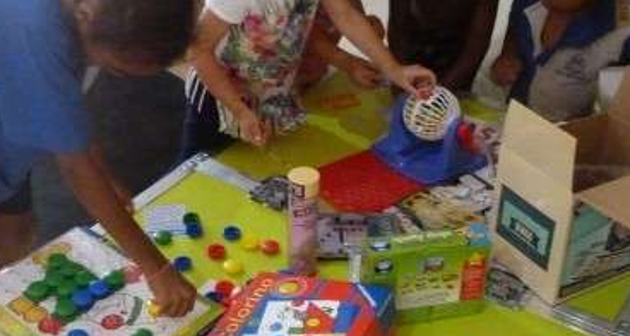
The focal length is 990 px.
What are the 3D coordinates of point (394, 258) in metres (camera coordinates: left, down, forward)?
(-0.11, 0.13, 1.40)

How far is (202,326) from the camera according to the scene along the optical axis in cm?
133

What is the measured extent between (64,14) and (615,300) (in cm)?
91

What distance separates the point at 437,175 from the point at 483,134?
0.40ft

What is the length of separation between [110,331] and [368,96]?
2.96ft

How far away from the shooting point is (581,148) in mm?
1695

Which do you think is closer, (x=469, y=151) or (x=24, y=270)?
(x=24, y=270)

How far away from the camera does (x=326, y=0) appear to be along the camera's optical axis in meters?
1.83

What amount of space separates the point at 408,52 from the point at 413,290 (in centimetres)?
82

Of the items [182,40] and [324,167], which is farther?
[324,167]

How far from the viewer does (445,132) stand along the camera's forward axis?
5.70ft

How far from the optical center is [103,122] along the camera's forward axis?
260 cm

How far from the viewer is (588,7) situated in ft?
6.14

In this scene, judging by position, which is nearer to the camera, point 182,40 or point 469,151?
point 182,40

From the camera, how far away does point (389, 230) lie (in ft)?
5.26

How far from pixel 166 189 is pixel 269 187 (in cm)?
18

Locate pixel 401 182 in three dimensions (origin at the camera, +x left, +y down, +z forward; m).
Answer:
(-0.15, 0.03, 1.75)

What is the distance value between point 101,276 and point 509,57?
105 cm

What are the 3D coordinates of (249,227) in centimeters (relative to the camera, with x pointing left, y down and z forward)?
(11, 10, 164)

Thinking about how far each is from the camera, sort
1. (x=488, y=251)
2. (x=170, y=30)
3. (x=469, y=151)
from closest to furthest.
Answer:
(x=170, y=30)
(x=488, y=251)
(x=469, y=151)

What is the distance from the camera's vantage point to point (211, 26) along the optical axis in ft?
5.49

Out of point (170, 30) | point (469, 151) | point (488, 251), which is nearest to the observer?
point (170, 30)

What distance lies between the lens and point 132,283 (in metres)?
1.38
